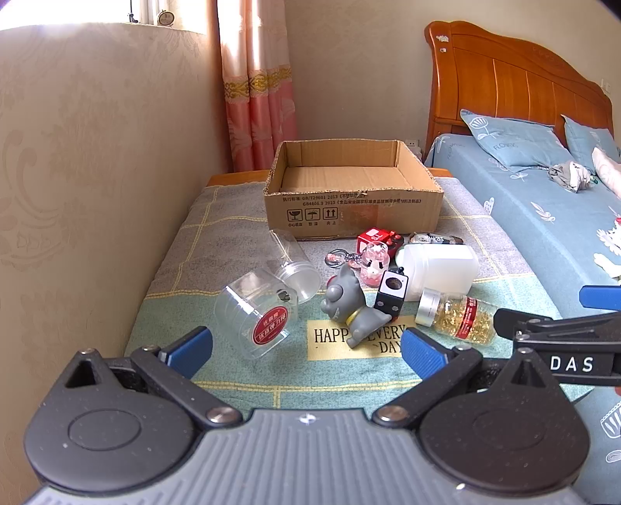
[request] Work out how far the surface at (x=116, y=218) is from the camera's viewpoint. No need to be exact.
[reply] 0.29 m
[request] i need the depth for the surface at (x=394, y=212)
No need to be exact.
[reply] 0.39 m
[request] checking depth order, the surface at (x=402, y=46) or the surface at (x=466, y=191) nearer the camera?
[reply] the surface at (x=466, y=191)
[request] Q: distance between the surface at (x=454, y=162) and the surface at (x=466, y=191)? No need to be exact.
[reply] 0.69 m
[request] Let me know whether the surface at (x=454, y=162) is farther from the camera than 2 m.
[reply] no
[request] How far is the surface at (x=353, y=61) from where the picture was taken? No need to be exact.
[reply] 1.16 m
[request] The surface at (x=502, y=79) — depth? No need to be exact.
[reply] 1.04 m
